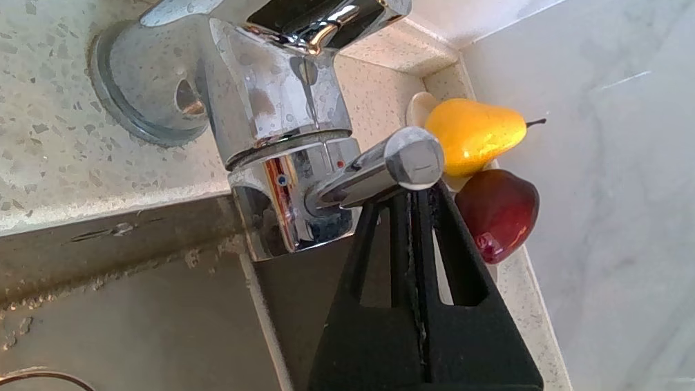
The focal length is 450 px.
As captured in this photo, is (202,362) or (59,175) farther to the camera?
(202,362)

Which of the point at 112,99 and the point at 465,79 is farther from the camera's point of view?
the point at 465,79

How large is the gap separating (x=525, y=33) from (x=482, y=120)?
126 millimetres

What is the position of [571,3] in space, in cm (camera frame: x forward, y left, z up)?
(46.8, -24.0, 20.6)

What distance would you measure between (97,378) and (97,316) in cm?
4.6

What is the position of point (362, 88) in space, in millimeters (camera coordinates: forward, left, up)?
(378, -13, 91)

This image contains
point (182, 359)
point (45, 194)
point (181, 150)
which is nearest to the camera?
point (45, 194)

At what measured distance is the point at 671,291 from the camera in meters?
0.447

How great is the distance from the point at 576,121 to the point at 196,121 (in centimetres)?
42.0

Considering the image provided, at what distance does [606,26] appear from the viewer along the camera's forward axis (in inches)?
17.97

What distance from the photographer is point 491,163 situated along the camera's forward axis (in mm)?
466

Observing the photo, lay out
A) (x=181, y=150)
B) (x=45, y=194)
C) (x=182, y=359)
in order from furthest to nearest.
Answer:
(x=182, y=359) > (x=181, y=150) > (x=45, y=194)

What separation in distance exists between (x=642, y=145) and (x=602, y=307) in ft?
0.585

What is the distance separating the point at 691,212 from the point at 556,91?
0.181 m

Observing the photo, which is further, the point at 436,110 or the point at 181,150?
the point at 436,110

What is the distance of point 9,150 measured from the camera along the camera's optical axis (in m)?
0.148

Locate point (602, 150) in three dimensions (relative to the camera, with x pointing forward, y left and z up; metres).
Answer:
(0.468, -0.273, 0.048)

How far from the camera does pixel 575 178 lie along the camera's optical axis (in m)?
0.483

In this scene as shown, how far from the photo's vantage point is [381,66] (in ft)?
1.386

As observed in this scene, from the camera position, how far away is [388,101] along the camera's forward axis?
417mm

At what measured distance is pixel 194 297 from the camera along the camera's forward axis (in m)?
0.438

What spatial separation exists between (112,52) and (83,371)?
262mm

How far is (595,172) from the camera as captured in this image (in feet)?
1.552
